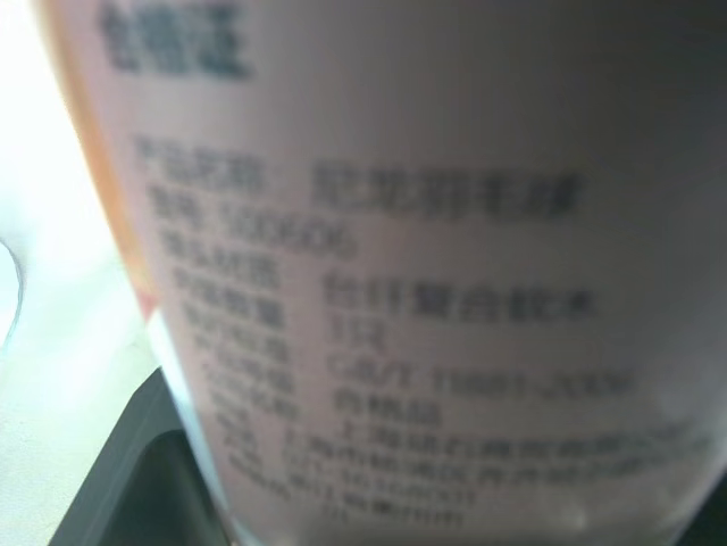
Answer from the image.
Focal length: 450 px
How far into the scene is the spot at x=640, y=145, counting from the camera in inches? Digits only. 1.5
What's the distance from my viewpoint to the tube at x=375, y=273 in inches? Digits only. 1.8
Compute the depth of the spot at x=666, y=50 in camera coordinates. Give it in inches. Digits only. 1.4
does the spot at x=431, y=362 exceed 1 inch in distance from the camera Yes.
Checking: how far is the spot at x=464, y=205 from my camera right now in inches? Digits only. 1.6
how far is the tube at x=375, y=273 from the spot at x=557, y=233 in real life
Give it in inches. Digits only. 0.7
